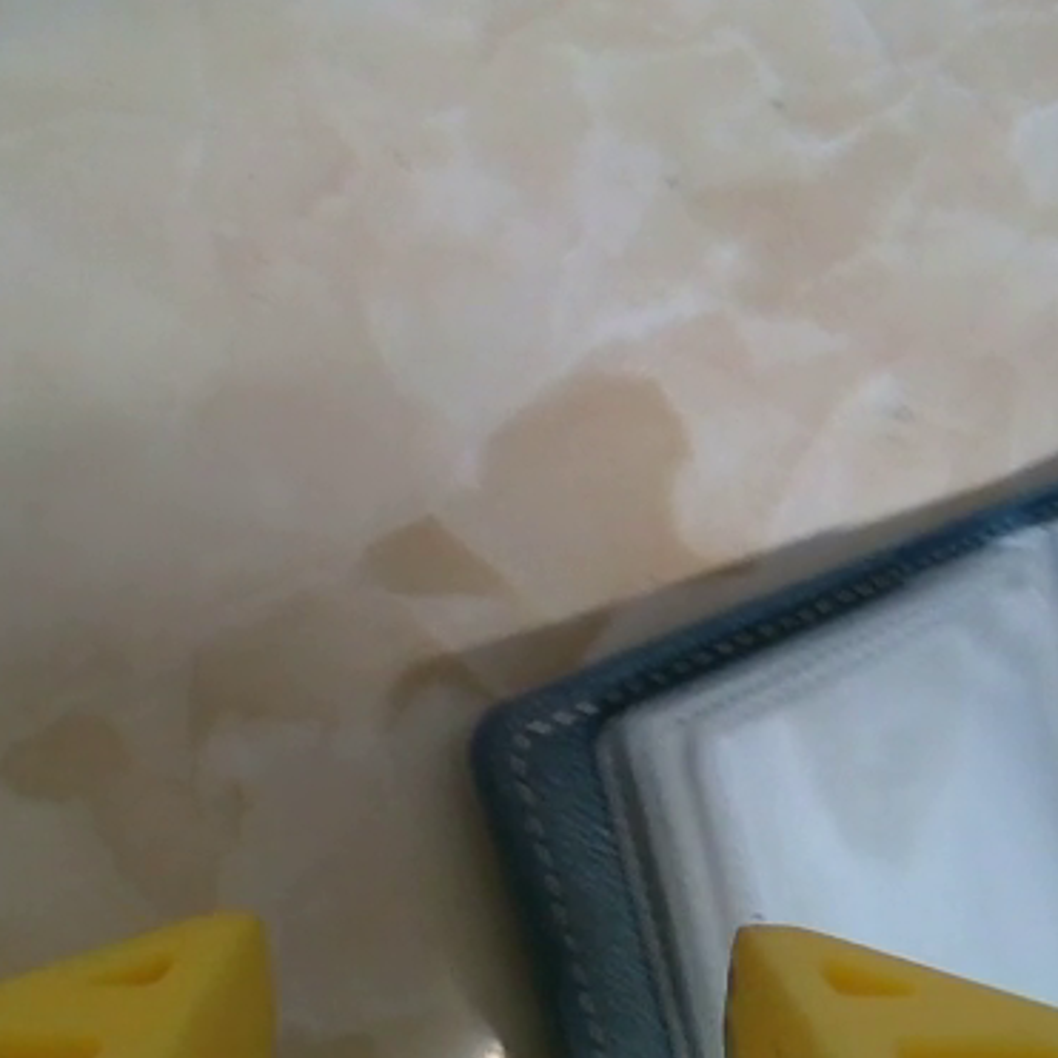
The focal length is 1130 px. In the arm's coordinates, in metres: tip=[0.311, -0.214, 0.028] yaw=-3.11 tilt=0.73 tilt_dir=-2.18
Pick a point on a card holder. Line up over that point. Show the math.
Card holder: at (1025, 728)
Going straight down, the gripper lands at: (428, 940)
Error right in the image ≈ 0.068 m
Error up in the image ≈ 0.020 m
Image right, in the arm's axes = (cos(yaw), sin(yaw)) = (cos(-3.11), sin(-3.11)) = (-1.000, -0.032)
Image up, in the arm's axes = (-sin(yaw), cos(yaw)) = (0.032, -1.000)
Move = error right · image right + error up · image up = 0.068 · (-1.000, -0.032) + 0.020 · (0.032, -1.000) = (-0.067, -0.022) m
New position = tip + move = (0.311, -0.214) + (-0.067, -0.022) = (0.244, -0.236) m
Length of the move = √((-0.067)² + (-0.022)²) = 0.071 m
Already lined up (within 0.02 m)? 0.071 ≥ 0.02, so no
